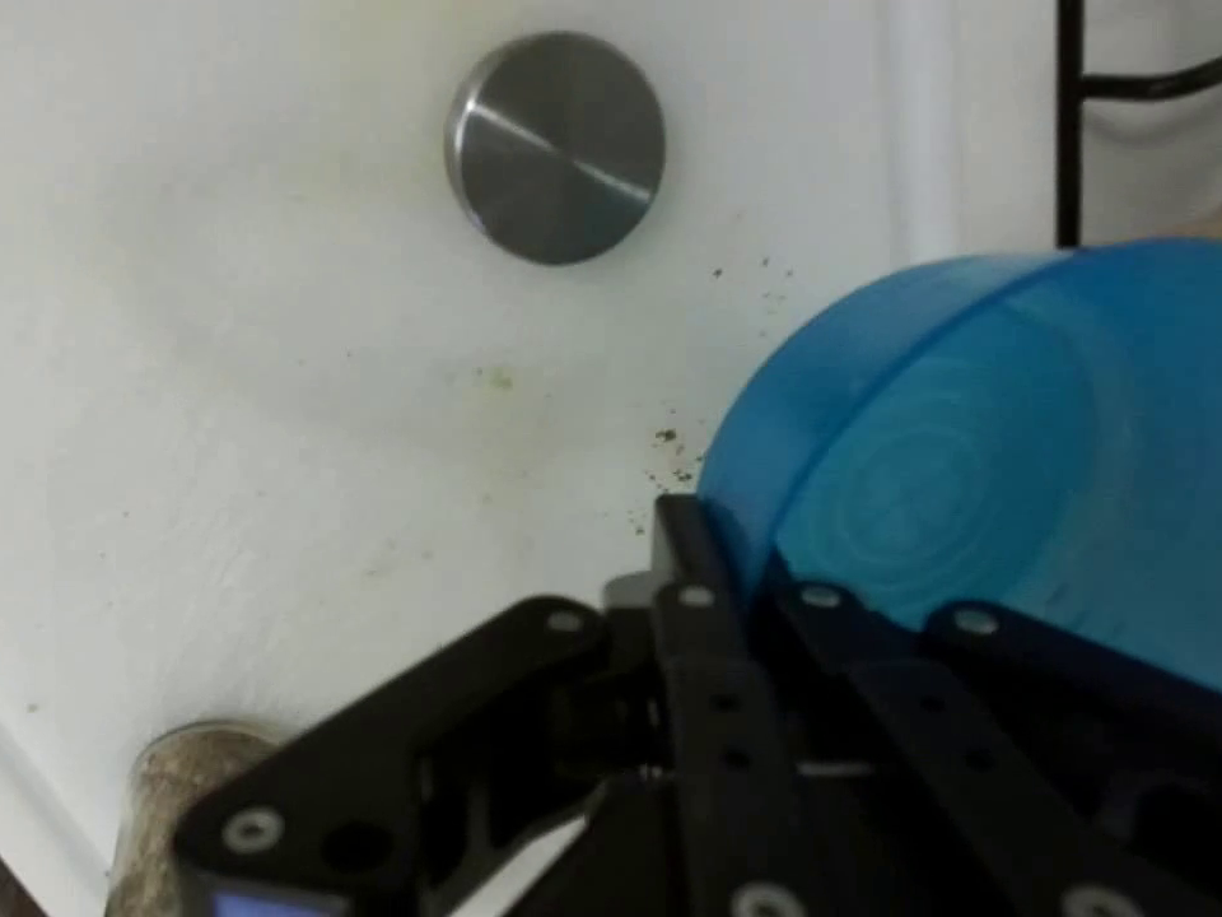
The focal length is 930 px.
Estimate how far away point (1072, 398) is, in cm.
18.7
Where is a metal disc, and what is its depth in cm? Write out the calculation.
Position in the image: (554, 142)
Endpoints: (446, 149), (663, 149)
Apparent size = 663 − 446 = 217 px
Physical size ≈ 4.4 cm
Depth = focal length × physical size ÷ apparent size = 930 × 4.4 ÷ 217 = 18.9 cm
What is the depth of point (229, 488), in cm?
21.3
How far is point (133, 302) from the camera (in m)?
0.191
